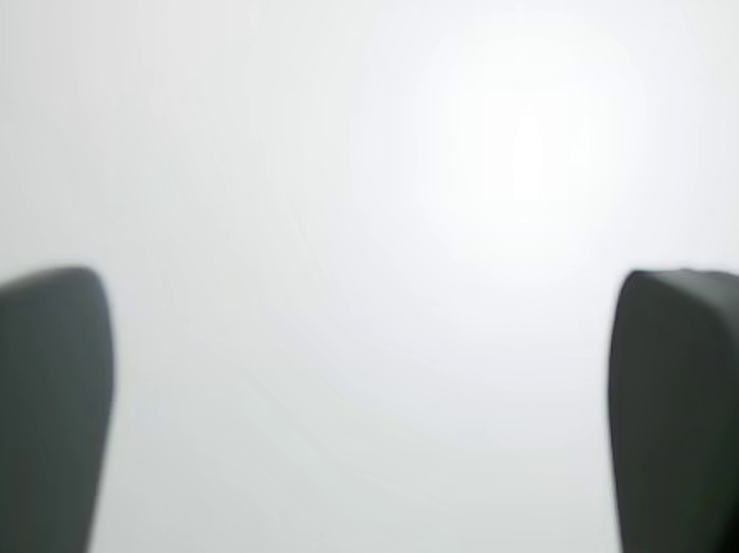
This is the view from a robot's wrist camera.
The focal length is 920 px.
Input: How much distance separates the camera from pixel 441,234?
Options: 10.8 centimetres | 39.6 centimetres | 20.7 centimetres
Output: 20.7 centimetres
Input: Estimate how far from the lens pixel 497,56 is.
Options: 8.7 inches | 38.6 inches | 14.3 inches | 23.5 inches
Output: 8.7 inches
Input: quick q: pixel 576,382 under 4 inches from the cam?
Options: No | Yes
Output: No
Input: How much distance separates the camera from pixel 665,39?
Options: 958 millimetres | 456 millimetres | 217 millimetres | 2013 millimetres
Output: 217 millimetres
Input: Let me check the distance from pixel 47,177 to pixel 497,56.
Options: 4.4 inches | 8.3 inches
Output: 4.4 inches
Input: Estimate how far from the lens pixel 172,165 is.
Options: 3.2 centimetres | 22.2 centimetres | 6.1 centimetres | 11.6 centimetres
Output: 22.2 centimetres
